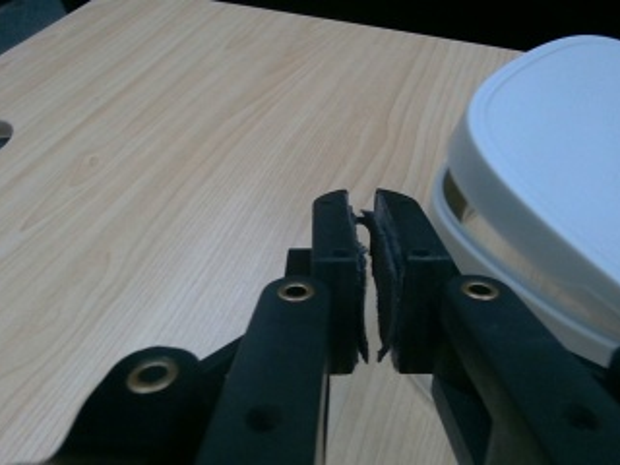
which nearer the spot at pixel column 221, row 223 vs the spot at pixel column 175, row 340: the spot at pixel column 175, row 340
the spot at pixel column 278, row 388 to the spot at pixel column 378, row 369 dist: 14.4 centimeters
farther from camera (the spot at pixel column 136, row 295 vs the spot at pixel column 378, row 369): the spot at pixel column 136, row 295
